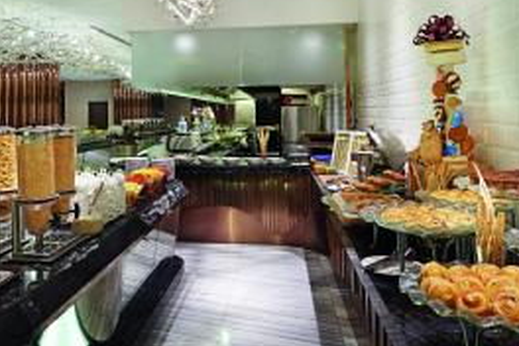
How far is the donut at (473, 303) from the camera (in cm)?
97.4
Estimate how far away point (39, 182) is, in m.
1.663
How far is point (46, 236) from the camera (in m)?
1.705
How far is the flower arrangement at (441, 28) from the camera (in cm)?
235.7
